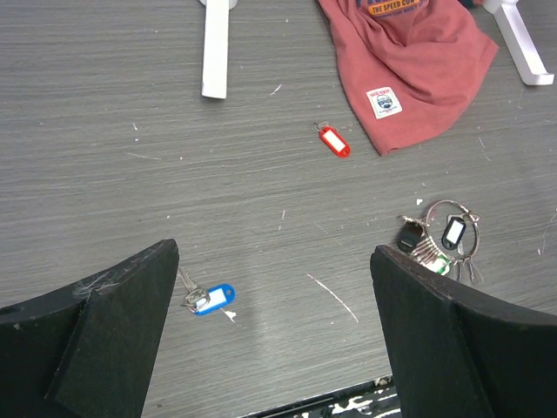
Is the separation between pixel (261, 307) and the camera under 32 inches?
yes

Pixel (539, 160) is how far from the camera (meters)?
roughly 0.508 meters

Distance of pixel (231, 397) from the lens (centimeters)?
roughly 33.9 centimeters

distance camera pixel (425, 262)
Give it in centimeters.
roughly 42.0 centimeters

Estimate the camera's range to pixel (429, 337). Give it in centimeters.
roughly 9.2 centimeters

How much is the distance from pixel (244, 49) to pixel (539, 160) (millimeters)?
roughly 464 millimeters

